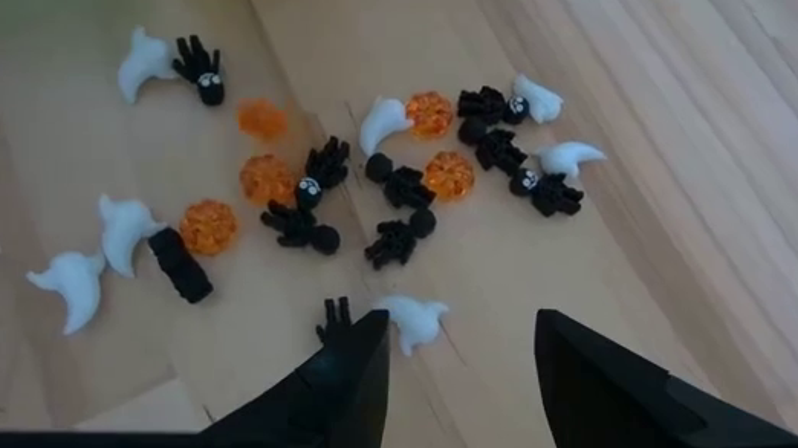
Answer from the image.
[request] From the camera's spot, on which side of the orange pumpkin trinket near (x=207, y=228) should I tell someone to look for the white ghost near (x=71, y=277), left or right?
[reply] left
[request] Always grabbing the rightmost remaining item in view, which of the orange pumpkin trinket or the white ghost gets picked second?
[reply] the white ghost
